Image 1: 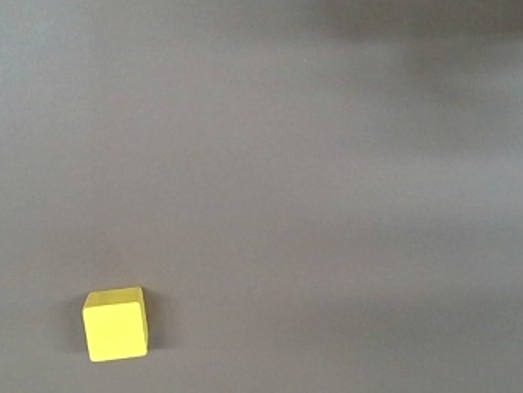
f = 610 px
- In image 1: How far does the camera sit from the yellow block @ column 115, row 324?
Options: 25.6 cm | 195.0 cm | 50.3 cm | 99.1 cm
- 50.3 cm
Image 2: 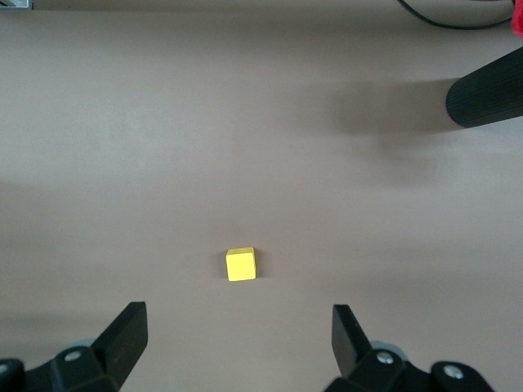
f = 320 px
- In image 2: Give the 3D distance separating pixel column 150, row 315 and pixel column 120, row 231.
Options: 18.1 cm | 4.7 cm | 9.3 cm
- 18.1 cm
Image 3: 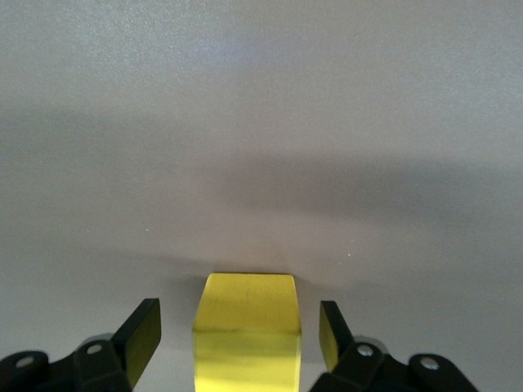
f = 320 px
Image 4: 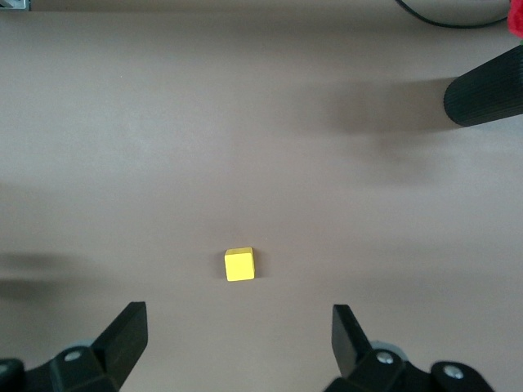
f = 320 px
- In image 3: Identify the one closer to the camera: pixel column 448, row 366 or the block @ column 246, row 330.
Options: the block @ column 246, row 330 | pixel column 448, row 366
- pixel column 448, row 366
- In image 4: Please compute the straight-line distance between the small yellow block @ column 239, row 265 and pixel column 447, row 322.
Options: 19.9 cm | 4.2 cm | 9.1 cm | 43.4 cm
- 43.4 cm
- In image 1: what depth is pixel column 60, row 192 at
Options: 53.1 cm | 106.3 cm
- 53.1 cm
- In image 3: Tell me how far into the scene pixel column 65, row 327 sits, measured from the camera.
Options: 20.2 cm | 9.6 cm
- 20.2 cm
